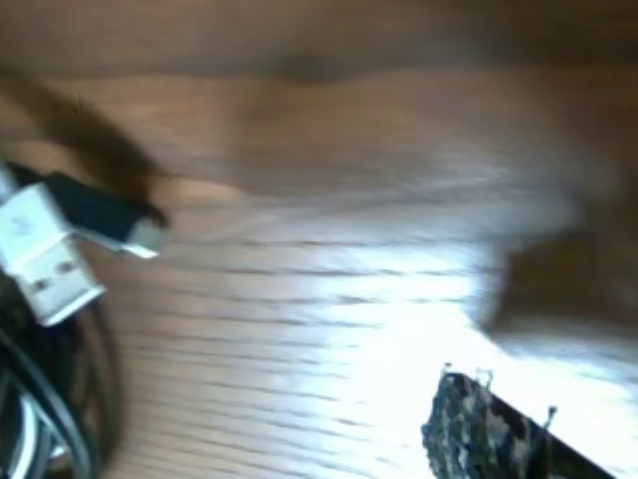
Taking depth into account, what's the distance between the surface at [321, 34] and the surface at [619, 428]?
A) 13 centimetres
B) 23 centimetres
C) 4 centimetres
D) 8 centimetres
D

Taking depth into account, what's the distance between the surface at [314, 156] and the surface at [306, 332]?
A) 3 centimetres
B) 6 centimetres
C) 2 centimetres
A

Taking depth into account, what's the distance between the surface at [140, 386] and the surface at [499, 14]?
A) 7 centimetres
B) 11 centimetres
B

